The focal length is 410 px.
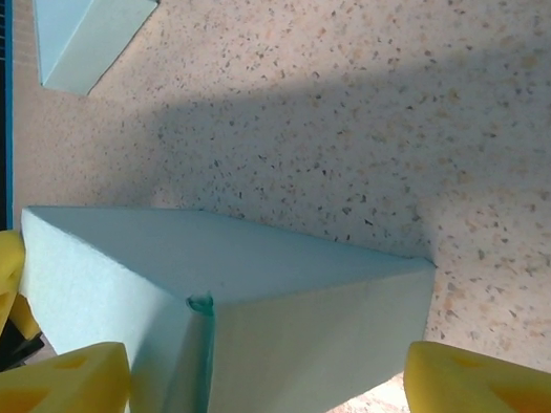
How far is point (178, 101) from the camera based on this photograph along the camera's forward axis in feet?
0.908

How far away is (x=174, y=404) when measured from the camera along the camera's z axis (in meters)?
0.082

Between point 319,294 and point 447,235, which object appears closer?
point 319,294

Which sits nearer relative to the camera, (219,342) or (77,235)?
(219,342)

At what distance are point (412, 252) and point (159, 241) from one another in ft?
0.310

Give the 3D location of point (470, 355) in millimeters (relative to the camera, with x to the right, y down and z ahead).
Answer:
(38, 30, 82)

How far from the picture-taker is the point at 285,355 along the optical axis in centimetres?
9.8

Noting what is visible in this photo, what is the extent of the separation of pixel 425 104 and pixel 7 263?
7.34 inches

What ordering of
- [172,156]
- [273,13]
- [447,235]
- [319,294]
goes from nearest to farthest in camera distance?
[319,294] < [447,235] < [273,13] < [172,156]

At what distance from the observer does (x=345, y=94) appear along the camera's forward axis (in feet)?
0.593

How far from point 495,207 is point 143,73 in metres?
0.267

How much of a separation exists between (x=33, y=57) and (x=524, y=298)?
2.003 ft

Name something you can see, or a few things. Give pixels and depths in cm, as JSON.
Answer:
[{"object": "folded box", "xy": [87, 13], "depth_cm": 28.9}]

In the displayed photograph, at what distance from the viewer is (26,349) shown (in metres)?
0.228

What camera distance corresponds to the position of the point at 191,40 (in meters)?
0.266

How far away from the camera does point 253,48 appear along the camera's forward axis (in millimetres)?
223

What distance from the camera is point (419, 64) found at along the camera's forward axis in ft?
0.516

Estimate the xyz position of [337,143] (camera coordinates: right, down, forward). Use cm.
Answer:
(2.7, -2.8, 18.4)
